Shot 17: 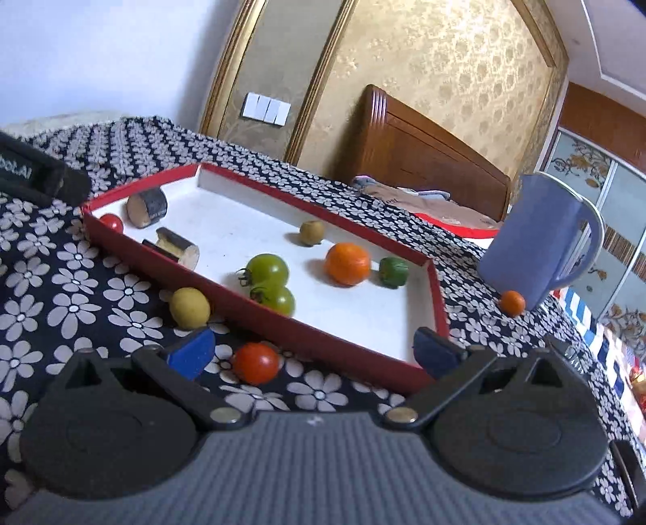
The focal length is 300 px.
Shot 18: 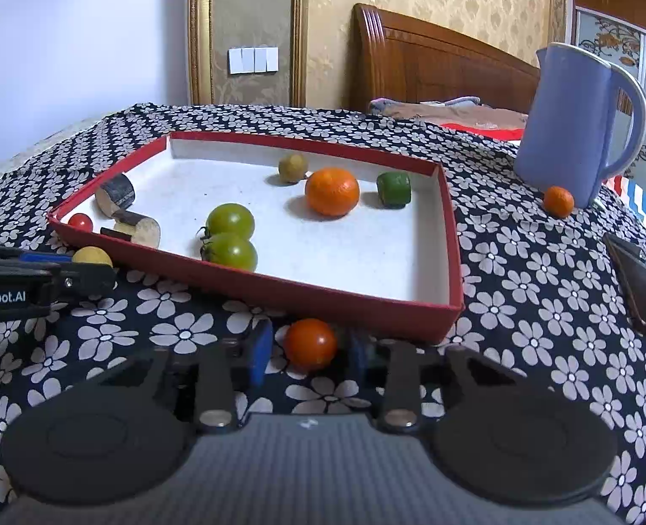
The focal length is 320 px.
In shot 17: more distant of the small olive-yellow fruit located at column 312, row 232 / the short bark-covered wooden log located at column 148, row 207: the small olive-yellow fruit
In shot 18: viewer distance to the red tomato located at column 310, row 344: 15 cm
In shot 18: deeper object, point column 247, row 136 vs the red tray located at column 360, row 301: point column 247, row 136
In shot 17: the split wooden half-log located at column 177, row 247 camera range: 20 cm
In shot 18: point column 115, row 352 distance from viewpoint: 13 cm
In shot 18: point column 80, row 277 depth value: 13 cm
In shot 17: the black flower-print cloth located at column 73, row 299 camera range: 15 cm
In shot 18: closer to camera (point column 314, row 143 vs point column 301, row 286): point column 301, row 286
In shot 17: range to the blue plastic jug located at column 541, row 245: 41 cm
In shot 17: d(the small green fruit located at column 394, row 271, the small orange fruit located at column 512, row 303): 24 cm
